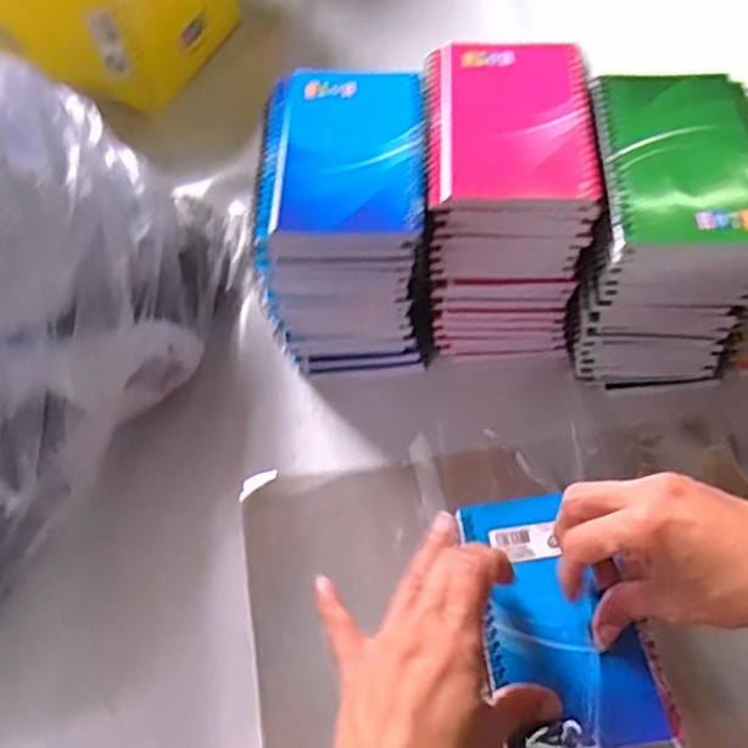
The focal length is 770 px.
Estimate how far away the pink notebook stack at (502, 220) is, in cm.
50.4
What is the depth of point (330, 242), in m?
0.46
